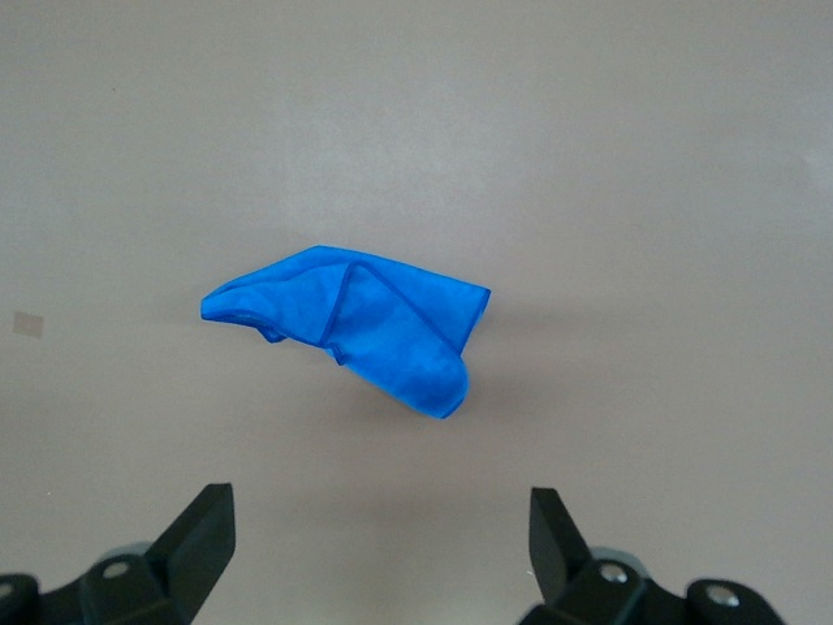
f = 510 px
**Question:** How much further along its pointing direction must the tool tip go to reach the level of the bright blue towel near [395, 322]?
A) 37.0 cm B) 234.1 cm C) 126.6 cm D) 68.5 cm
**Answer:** A)

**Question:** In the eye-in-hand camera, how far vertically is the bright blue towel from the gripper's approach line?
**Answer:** up: 0.9 cm

